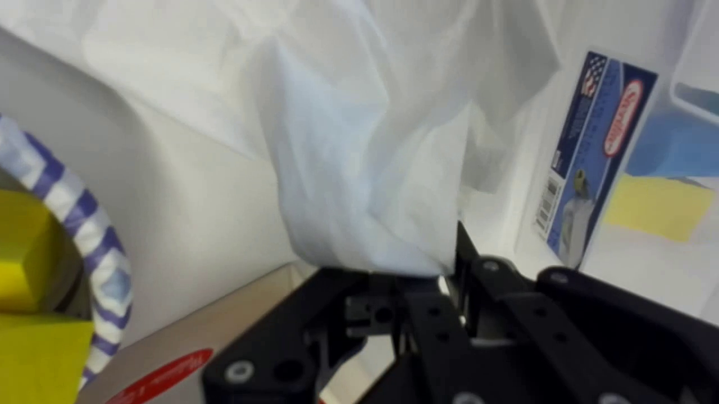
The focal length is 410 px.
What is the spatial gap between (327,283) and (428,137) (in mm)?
54

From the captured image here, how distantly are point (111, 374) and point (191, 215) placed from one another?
8.5 centimetres

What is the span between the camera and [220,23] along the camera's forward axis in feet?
0.45

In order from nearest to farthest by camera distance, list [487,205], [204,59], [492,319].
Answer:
[492,319]
[204,59]
[487,205]

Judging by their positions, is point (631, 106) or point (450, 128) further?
point (631, 106)

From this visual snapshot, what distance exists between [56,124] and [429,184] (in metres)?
0.13

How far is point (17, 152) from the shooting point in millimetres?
113

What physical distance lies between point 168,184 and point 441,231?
0.354 feet

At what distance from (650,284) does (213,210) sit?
24.8 centimetres

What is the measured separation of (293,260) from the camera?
0.20m

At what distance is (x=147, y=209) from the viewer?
0.542 feet

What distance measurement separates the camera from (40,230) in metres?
0.13

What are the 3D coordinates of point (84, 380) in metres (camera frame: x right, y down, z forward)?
(-0.102, 0.065, 0.152)

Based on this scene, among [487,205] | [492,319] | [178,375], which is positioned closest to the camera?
[492,319]

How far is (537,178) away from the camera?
20.9 centimetres

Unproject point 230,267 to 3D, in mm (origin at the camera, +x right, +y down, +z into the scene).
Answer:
(-61, 29, 189)

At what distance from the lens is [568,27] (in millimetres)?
170

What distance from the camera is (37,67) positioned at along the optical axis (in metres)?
0.13

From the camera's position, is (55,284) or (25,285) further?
(55,284)

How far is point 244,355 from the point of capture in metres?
0.09

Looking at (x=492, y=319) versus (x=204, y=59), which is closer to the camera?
(x=492, y=319)

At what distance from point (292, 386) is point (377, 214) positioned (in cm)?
5.4

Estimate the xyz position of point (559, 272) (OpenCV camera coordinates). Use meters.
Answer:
(0.057, 0.020, 0.119)
